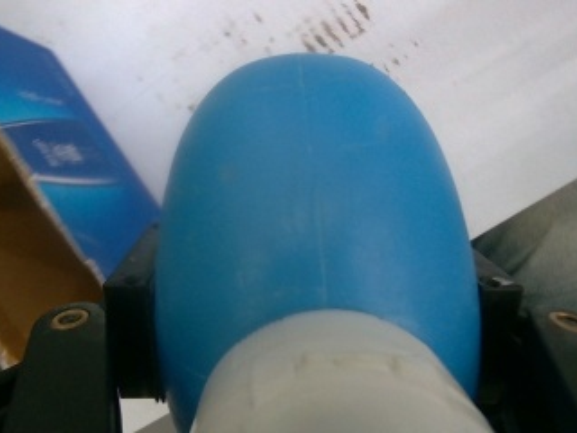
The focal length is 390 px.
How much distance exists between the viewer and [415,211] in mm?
73

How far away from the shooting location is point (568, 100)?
0.375 meters

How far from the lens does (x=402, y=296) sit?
0.220 feet

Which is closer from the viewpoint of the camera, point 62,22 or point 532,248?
point 62,22

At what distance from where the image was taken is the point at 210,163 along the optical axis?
0.076 meters

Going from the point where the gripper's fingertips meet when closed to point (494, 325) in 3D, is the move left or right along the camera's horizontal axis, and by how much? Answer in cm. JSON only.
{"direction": "right", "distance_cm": 4.0}

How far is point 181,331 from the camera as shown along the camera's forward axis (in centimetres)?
6.9

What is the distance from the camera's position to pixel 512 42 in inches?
14.37

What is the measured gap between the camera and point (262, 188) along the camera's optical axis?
71mm

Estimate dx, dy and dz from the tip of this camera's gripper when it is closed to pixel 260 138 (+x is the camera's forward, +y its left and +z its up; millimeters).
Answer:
(-39, 5, 23)

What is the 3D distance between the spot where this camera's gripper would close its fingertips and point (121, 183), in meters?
0.274

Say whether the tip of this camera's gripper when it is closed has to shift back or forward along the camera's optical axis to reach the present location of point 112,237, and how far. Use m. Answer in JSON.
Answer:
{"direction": "forward", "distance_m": 0.162}

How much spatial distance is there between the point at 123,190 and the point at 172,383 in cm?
29.7

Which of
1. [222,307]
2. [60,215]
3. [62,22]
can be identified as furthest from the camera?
[62,22]

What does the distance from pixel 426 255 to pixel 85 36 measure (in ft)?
1.326

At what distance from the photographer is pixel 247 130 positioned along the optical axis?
0.076 metres

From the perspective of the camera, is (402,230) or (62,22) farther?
(62,22)

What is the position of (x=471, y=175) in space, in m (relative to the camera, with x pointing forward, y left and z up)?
(0.387, -0.172, 0.038)

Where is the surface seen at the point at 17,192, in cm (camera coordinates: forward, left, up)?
(34.2, 25.2, 2.3)

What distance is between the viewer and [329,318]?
0.061 meters

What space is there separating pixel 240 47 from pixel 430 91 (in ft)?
0.589

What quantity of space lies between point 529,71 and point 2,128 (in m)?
0.423

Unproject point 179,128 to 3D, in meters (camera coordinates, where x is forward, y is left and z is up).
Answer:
(0.375, 0.107, 0.086)

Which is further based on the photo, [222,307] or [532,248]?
[532,248]

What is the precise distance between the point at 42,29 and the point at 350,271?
16.86 inches

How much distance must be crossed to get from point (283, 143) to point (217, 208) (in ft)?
0.057

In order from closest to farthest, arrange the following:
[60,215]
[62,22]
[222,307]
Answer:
[222,307]
[60,215]
[62,22]
